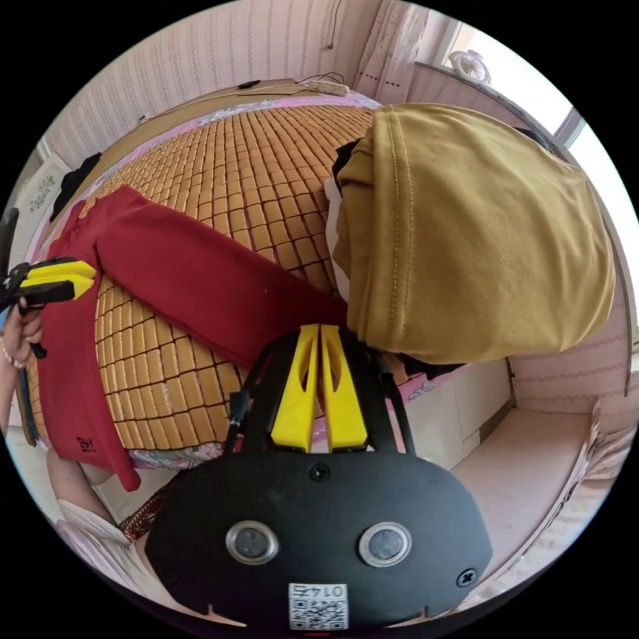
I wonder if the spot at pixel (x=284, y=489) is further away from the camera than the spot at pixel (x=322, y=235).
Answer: No
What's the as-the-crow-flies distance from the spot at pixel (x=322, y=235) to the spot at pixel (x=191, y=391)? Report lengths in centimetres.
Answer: roughly 27.1 cm
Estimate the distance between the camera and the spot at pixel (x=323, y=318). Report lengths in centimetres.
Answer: I'd estimate 21.5 cm.
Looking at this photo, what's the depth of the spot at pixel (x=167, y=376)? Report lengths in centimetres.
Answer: It's 19.4 cm away.
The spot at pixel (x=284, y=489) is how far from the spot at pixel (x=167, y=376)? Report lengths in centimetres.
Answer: roughly 24.9 cm
